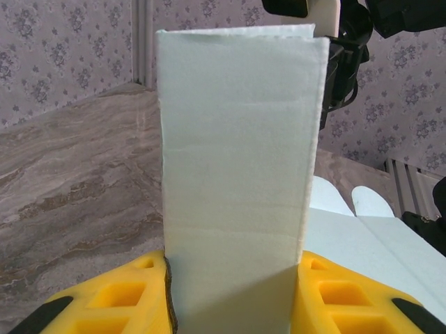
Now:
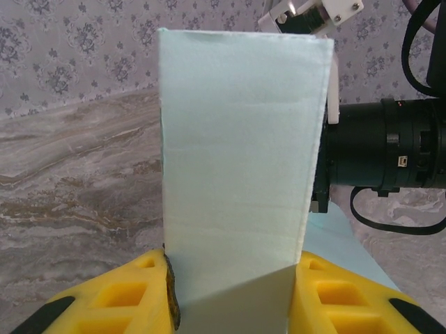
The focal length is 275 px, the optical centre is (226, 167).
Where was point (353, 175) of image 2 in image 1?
moved
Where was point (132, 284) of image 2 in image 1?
on the gripper
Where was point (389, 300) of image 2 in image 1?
on the gripper
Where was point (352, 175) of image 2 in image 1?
moved
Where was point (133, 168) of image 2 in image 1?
[19, 214]
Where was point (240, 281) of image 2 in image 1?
moved
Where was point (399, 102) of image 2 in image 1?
moved
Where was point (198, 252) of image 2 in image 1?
moved
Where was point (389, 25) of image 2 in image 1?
hidden
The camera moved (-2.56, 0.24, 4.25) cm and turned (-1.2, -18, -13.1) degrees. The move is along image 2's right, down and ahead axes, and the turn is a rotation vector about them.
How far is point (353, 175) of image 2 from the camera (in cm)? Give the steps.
In image 1: it moved, so can't triangulate
Depth by eye ≈ 17.9 cm
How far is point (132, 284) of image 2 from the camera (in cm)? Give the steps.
In image 1: it moves with the camera, so can't triangulate
Depth by eye ≈ 6.8 cm
